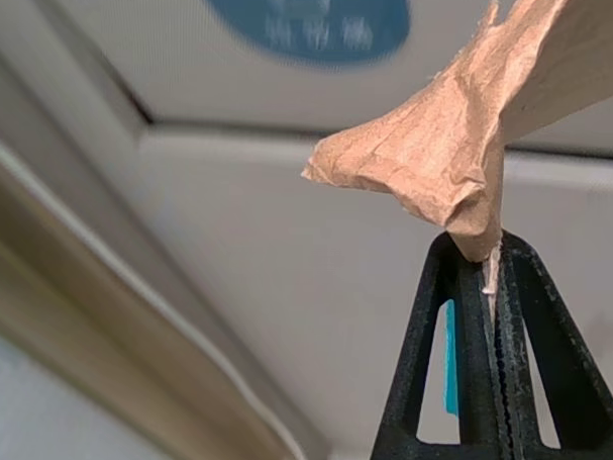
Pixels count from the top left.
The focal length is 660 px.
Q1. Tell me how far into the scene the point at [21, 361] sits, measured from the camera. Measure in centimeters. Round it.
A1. ~54 cm

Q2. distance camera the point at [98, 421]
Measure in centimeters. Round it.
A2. ~62 cm

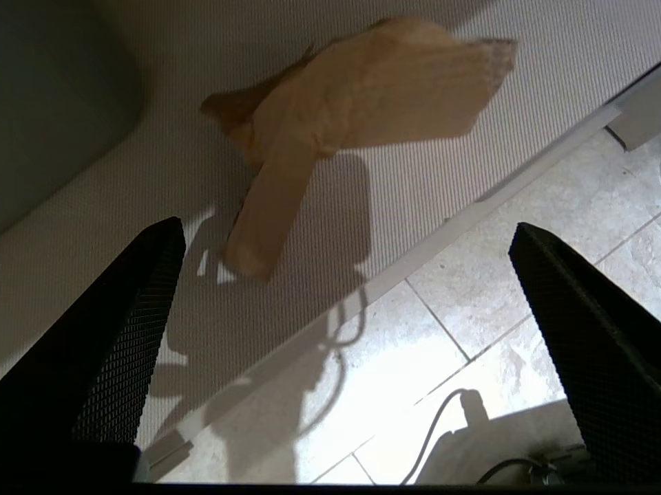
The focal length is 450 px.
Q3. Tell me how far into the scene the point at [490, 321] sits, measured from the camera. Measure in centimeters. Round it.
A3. ~62 cm

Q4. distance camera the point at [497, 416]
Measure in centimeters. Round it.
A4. ~60 cm

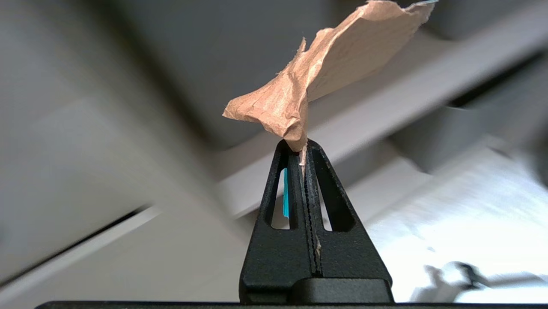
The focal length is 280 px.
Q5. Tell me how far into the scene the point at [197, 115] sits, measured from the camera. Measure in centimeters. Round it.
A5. ~37 cm

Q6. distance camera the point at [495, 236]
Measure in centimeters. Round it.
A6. ~71 cm

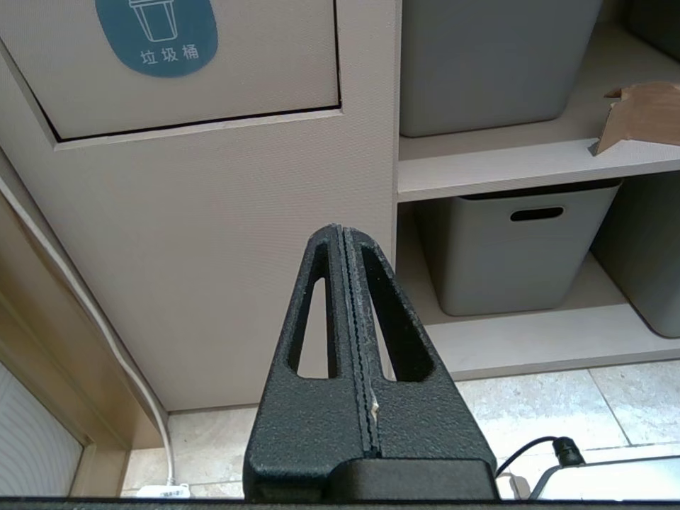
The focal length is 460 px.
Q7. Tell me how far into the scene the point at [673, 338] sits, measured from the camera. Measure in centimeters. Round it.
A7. ~85 cm

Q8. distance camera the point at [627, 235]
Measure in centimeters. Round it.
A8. ~88 cm

